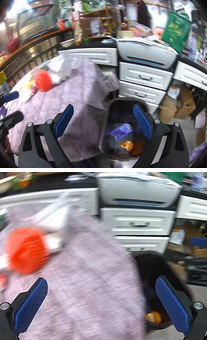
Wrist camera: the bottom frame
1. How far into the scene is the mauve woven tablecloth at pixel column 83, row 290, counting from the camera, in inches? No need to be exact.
Roughly 9 in
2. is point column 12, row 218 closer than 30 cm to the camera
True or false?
False
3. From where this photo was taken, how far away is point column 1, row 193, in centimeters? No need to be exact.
Roughly 58 cm
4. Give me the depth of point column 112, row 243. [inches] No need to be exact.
Roughly 12 in
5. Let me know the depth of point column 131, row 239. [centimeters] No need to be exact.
Roughly 80 cm
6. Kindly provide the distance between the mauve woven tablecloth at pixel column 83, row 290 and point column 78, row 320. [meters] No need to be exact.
Roughly 0.06 m
